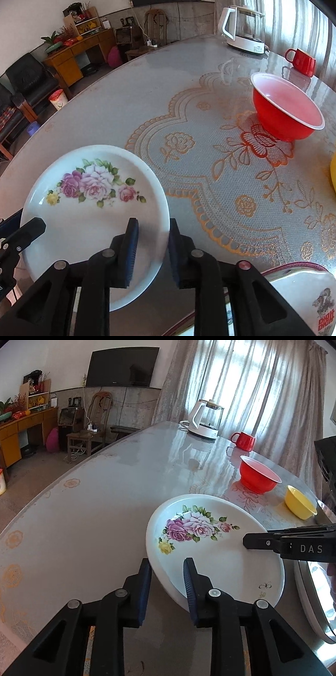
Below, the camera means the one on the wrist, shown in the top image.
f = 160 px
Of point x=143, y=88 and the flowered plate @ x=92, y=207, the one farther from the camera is point x=143, y=88.
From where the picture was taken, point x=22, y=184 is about 0.17m away.
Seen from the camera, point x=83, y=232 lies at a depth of 0.13m.
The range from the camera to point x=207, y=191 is 0.14m.
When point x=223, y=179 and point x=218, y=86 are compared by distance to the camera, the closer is point x=223, y=179.
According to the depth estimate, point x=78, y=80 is 2.01m from the camera.
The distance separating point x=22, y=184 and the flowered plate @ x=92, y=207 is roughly 0.15m.
